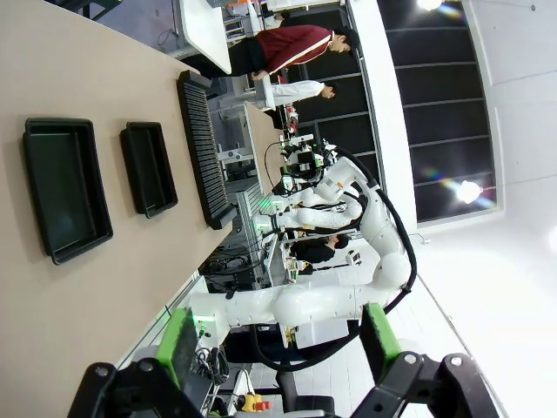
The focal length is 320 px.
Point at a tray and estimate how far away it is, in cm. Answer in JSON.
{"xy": [58, 145], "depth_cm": 38.6}
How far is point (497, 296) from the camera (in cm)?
303.6
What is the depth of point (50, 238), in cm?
33.4
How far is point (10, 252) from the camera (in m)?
0.285
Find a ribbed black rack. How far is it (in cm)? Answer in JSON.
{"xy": [219, 212], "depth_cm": 99.8}
